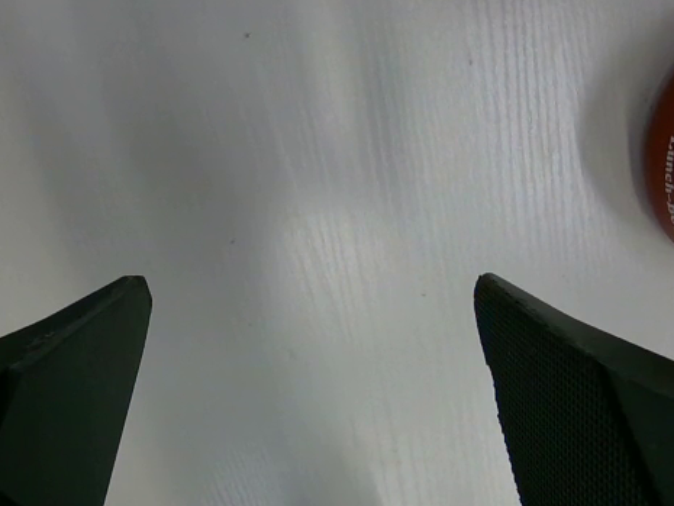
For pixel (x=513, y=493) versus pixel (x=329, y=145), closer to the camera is pixel (x=329, y=145).
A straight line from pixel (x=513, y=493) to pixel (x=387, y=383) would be 95 mm long.
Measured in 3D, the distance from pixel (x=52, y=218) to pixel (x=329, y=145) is 113 mm.
